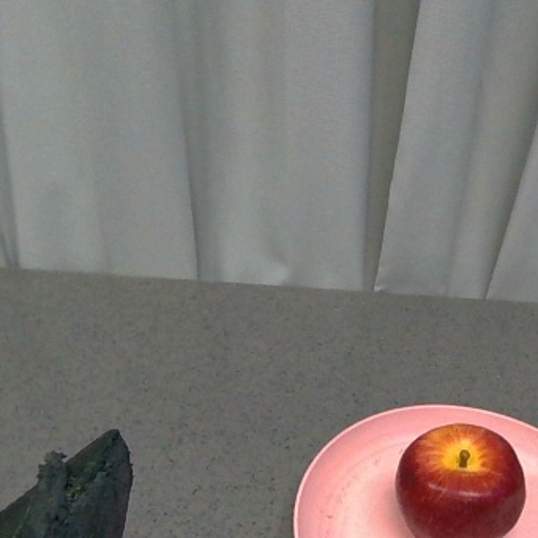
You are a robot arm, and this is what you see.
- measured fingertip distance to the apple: 0.289 m
